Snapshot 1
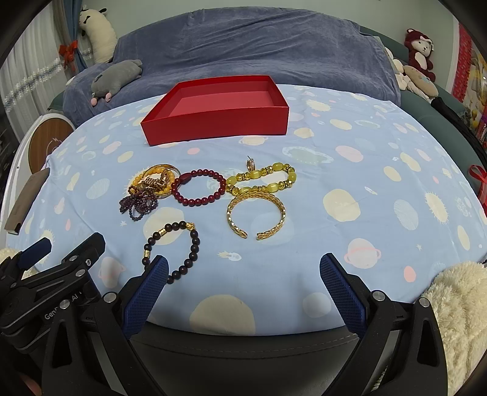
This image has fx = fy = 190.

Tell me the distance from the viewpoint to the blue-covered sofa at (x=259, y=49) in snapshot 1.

36.1 in.

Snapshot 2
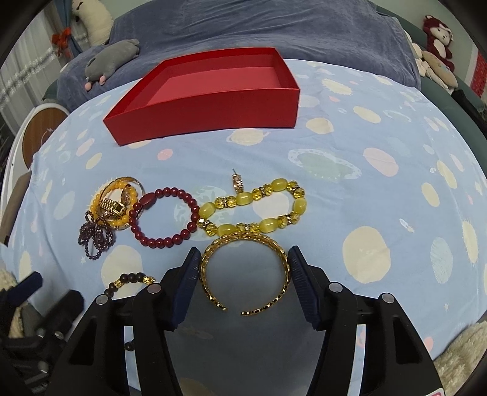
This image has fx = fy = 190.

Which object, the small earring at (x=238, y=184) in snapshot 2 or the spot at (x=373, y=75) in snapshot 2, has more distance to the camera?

The spot at (x=373, y=75) in snapshot 2.

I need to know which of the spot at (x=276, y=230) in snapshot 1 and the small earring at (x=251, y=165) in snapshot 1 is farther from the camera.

The small earring at (x=251, y=165) in snapshot 1.

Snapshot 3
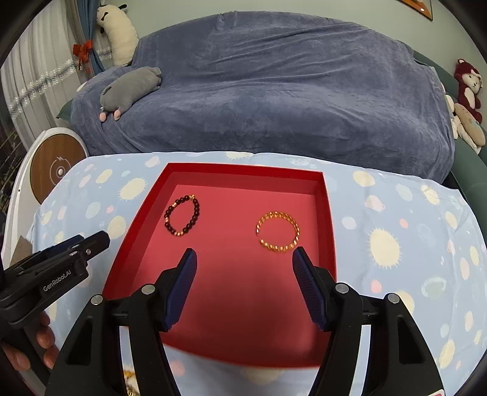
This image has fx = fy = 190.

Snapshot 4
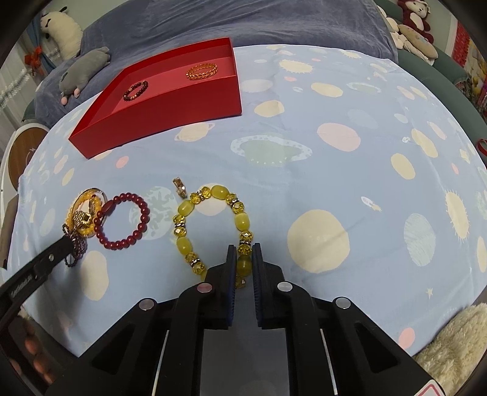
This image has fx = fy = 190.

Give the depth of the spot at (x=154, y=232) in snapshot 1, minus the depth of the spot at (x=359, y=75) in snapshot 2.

-5.2 in.

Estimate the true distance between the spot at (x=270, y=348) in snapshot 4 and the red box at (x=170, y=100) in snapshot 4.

9.0 in.

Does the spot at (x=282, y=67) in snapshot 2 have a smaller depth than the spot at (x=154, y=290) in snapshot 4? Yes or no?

No.

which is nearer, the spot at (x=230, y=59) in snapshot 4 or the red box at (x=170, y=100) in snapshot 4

The red box at (x=170, y=100) in snapshot 4.

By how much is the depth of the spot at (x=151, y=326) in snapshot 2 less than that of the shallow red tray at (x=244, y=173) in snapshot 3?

8.8 in.

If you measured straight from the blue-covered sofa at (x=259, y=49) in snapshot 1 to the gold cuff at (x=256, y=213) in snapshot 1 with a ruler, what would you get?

49.5 in.

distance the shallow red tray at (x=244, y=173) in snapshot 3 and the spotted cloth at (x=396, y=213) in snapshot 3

10.6 in.

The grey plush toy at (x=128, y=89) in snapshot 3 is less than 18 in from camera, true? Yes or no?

No.

